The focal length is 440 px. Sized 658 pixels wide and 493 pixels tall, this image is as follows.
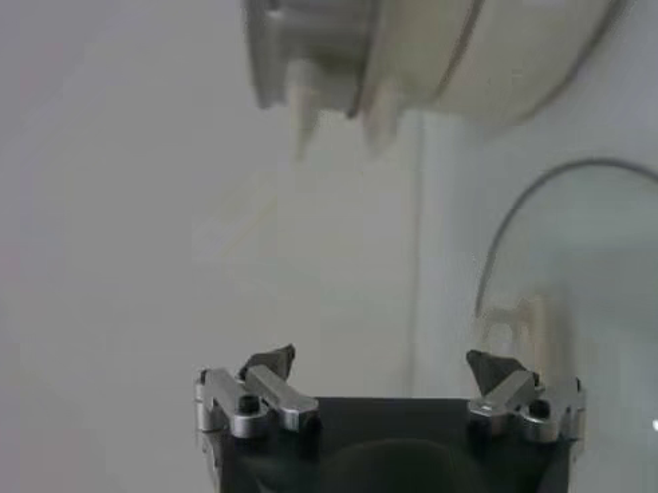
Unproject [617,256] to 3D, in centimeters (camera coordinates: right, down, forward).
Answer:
(17.6, 0.6, 25.4)

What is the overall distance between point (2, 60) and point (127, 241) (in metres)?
0.305

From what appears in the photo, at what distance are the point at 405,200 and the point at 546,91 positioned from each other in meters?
0.358

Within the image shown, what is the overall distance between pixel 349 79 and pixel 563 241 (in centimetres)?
18.9

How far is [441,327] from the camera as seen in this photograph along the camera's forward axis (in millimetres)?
549

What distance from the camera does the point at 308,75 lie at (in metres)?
0.279

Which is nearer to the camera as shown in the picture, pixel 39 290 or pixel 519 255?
pixel 519 255

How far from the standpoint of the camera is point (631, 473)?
24.2 cm

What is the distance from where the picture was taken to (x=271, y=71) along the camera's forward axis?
28.5 cm

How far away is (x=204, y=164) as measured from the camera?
0.657 meters

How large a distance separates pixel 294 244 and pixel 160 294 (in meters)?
0.203

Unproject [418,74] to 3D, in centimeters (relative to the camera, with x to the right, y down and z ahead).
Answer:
(5.9, -11.2, 28.4)

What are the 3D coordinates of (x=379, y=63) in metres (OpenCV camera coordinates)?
(0.032, -0.113, 0.271)

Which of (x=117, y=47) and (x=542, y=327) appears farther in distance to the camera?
(x=117, y=47)

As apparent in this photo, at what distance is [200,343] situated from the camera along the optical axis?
2.138 feet

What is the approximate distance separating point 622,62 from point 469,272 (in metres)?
0.259

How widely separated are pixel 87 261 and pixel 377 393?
0.458 metres

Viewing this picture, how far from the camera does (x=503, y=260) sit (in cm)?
39.4

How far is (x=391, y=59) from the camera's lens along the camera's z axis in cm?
27.1

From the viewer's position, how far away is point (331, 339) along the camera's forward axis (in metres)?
0.656

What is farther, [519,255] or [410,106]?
[519,255]

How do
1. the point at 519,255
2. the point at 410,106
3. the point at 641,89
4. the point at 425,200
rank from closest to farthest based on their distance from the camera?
the point at 641,89, the point at 410,106, the point at 519,255, the point at 425,200

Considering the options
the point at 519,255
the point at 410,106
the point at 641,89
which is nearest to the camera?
the point at 641,89
